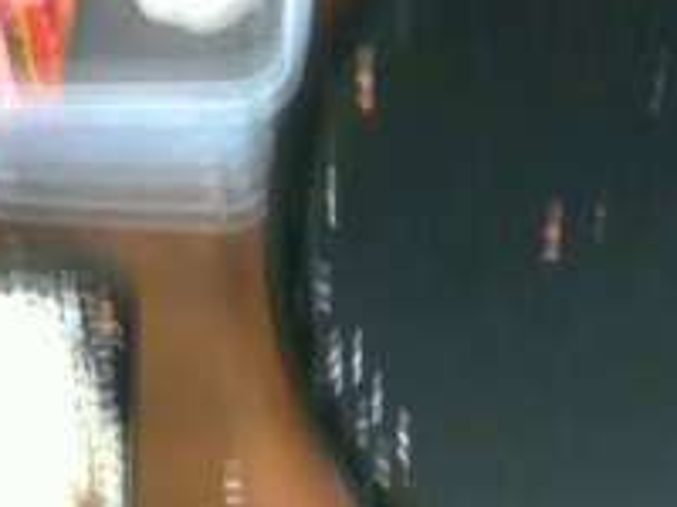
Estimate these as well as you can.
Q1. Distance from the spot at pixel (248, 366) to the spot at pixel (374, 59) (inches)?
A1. Somewhere around 5.2 in.

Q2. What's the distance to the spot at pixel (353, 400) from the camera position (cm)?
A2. Around 42.4 cm.

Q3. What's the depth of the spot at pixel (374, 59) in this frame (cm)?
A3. 46.0 cm from the camera.

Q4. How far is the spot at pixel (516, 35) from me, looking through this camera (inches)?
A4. Its depth is about 18.5 in.

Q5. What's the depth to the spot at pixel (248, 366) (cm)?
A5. Roughly 42.8 cm from the viewpoint.

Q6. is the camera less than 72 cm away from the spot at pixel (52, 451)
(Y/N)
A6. Y

